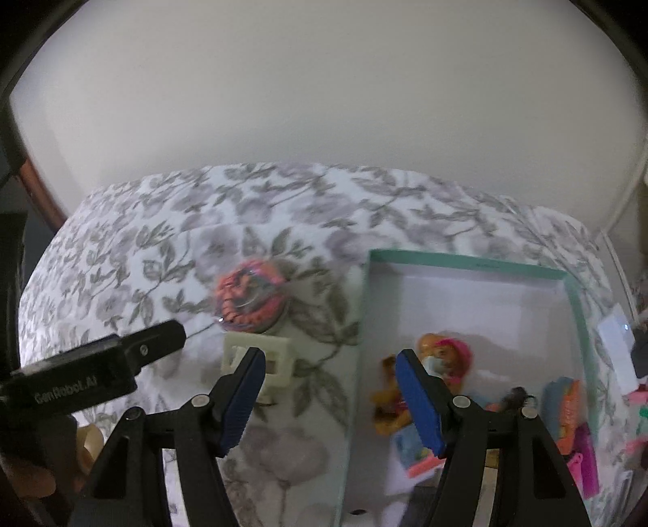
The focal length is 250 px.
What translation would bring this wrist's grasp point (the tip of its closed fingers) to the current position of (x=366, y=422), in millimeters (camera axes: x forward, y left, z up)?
(29, -26, -61)

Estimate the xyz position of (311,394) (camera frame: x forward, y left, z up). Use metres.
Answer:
(0.175, 0.012, -0.082)

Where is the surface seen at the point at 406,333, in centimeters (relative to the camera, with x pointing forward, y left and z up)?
(19.3, -6.3, -3.8)

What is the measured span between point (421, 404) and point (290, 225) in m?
0.229

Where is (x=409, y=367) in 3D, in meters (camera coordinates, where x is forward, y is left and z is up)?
(0.092, -0.032, -0.032)

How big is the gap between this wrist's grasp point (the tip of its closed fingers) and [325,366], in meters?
0.063

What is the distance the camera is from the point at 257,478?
5.47 inches

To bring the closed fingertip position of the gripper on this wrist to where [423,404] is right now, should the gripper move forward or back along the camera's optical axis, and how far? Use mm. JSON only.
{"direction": "back", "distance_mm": 53}

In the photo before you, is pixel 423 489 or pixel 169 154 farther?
pixel 169 154

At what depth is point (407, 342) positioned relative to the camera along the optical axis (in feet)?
0.617

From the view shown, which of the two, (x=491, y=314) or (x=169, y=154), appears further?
(x=169, y=154)

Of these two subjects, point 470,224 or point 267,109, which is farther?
point 267,109

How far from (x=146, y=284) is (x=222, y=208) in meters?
0.141

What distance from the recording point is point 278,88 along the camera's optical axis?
27.0cm

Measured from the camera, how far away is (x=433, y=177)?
31.1 centimetres

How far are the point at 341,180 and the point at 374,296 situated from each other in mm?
181

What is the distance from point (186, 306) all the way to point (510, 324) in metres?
0.315

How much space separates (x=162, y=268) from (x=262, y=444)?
0.755 feet

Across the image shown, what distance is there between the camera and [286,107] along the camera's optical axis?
292mm

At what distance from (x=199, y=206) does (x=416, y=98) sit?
0.336 metres

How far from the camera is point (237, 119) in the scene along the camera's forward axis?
31.6cm

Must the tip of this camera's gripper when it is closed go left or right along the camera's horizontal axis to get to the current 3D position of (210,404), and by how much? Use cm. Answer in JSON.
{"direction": "left", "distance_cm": 4.0}

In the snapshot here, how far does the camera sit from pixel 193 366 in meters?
0.191

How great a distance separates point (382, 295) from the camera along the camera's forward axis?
0.211 metres

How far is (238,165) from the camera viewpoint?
1.200ft

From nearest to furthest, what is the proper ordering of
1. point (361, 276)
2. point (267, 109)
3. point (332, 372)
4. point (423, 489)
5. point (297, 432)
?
point (423, 489), point (297, 432), point (332, 372), point (361, 276), point (267, 109)

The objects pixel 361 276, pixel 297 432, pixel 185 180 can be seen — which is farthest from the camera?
pixel 185 180
